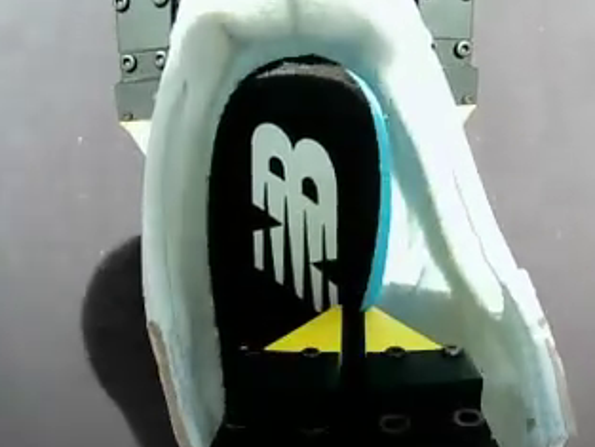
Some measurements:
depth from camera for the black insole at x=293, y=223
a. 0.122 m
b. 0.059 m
a
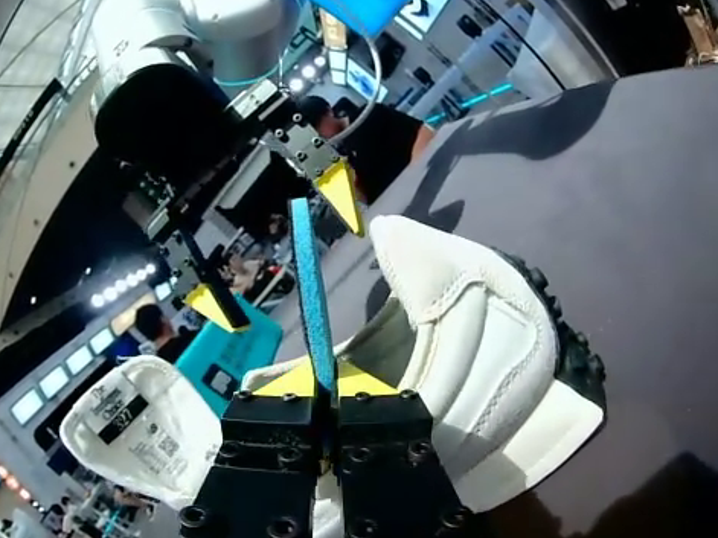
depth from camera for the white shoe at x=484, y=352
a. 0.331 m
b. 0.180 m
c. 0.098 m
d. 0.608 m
c
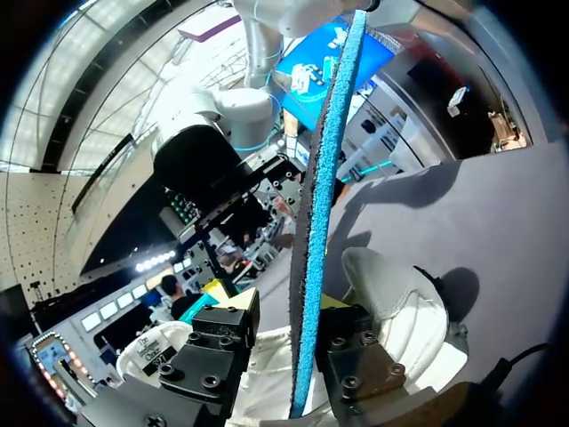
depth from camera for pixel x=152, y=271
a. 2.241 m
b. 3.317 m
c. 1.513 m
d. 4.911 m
d
